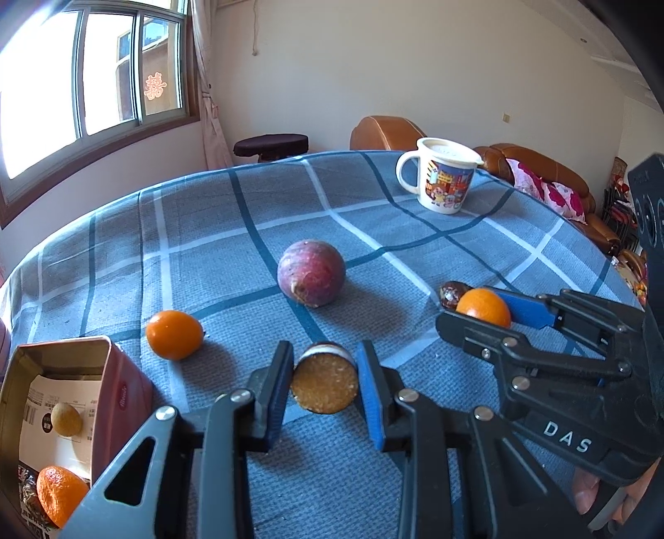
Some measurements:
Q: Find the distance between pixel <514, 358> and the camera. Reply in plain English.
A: Along the camera's viewing axis, pixel <514, 358> is 7.9 centimeters out.
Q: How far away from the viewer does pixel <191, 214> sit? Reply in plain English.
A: The distance from the camera to pixel <191, 214> is 27.0 centimeters.
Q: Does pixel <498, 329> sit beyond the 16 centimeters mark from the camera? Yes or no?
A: No
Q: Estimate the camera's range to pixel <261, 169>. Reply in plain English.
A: The range from the camera to pixel <261, 169> is 31.5 centimeters.
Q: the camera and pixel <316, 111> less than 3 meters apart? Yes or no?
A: Yes
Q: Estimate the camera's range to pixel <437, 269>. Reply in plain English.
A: From where the picture was taken, pixel <437, 269> is about 24.0 centimeters away.
